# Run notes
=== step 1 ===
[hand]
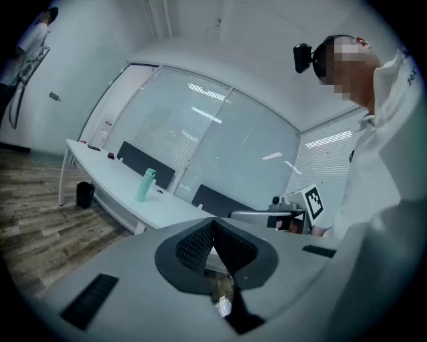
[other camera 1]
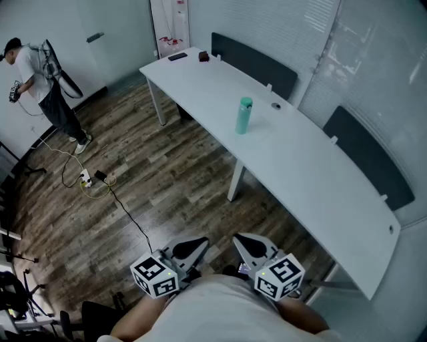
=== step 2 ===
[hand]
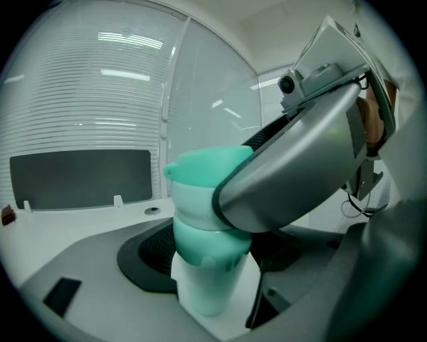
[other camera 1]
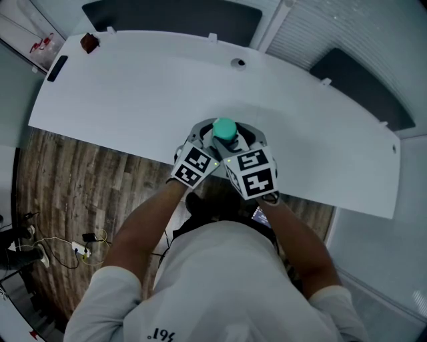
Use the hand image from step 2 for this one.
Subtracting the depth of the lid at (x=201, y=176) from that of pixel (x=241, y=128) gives 0.930 m.
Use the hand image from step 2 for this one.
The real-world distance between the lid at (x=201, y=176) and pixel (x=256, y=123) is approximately 1.414 m.
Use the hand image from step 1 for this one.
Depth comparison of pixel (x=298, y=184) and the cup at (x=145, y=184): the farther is pixel (x=298, y=184).
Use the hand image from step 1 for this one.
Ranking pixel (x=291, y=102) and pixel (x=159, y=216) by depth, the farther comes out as pixel (x=291, y=102).
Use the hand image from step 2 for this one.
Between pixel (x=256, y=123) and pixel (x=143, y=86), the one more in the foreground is pixel (x=143, y=86).
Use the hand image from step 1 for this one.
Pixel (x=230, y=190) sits 1.130 m from the camera.
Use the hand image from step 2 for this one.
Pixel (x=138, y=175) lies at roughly 0.403 m from the camera.
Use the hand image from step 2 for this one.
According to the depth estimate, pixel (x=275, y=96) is 1.119 m from the camera.
